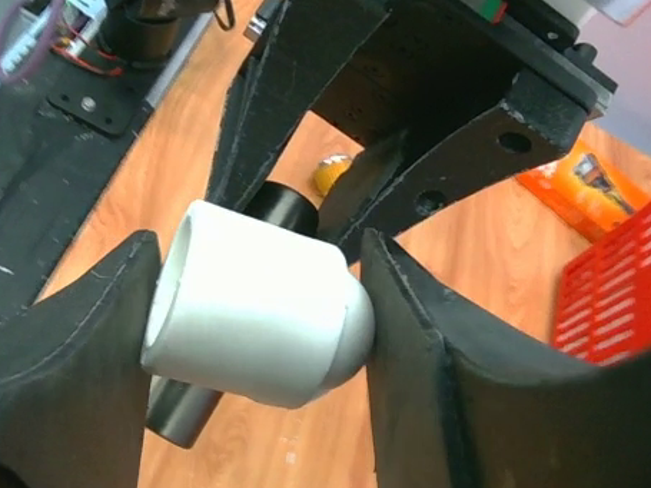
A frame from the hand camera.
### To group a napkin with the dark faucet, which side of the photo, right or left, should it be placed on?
Left

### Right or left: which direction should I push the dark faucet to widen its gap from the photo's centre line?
Left

